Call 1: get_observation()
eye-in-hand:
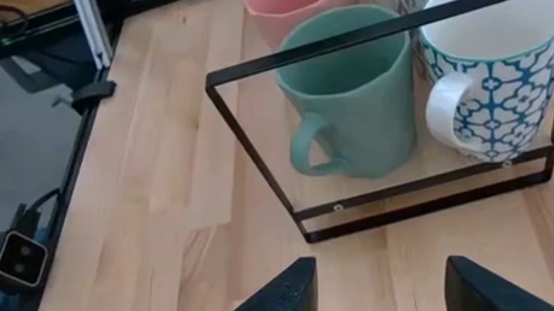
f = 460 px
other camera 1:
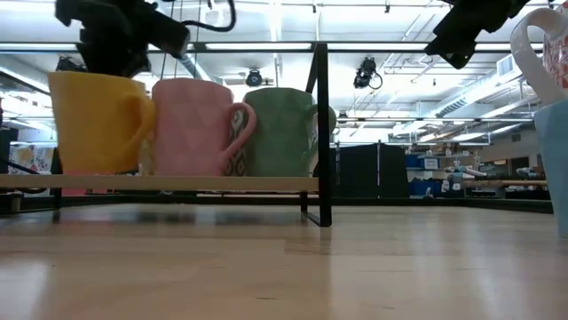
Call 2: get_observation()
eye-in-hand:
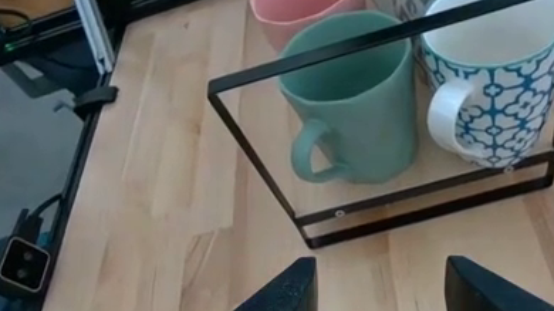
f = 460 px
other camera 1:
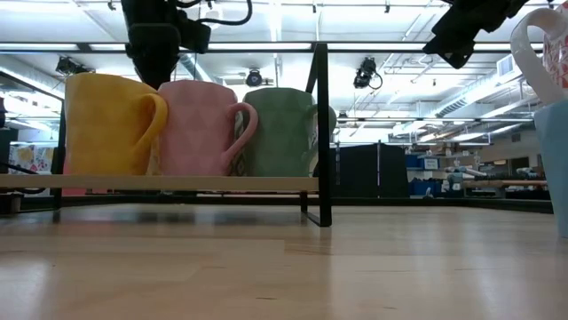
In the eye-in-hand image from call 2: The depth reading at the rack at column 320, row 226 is 381 millimetres.
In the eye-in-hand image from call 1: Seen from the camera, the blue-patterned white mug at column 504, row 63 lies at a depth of 233 millimetres.
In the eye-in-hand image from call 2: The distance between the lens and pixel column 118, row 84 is 651 millimetres.
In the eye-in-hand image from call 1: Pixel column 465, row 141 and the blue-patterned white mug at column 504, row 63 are 67 millimetres apart.
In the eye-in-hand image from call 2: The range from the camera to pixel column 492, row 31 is 237 millimetres.
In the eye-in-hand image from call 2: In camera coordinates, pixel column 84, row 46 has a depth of 807 millimetres.
